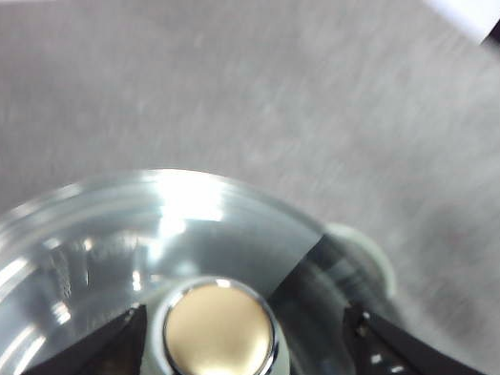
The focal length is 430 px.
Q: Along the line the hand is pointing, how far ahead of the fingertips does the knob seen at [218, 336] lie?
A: About 1.8 centimetres along the axis.
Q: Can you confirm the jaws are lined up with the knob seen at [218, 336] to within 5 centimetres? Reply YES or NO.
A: YES.
